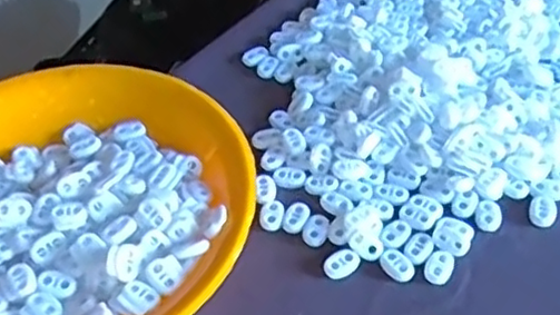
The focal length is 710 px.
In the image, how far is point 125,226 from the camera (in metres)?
0.417

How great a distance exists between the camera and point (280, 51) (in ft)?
1.858

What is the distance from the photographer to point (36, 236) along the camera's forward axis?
0.423 metres

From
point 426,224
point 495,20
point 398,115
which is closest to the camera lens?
point 426,224

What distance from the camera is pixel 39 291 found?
39.6 cm

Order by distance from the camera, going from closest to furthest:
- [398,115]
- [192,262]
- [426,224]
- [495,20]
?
1. [192,262]
2. [426,224]
3. [398,115]
4. [495,20]

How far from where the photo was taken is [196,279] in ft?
1.294

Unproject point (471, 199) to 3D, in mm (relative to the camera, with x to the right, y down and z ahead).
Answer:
(122, 27, 456)

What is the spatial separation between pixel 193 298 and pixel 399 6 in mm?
333

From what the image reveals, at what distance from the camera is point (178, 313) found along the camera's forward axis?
1.223 ft

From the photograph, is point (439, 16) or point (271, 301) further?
point (439, 16)

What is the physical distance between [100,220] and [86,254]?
2.6 centimetres

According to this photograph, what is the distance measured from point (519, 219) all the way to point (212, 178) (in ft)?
0.639

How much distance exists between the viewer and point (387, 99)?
0.506 m

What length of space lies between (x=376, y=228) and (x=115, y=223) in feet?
0.525

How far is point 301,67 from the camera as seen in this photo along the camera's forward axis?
55.4cm

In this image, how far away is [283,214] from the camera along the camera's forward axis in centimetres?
45.6

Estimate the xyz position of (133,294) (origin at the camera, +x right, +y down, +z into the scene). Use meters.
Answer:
(-0.081, 0.075, 0.387)

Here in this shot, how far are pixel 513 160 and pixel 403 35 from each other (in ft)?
0.480

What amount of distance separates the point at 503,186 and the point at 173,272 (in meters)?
0.219

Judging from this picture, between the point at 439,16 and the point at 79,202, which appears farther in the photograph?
the point at 439,16

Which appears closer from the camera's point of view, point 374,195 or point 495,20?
point 374,195

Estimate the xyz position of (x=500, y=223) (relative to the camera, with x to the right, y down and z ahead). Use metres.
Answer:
(0.137, 0.041, 0.446)
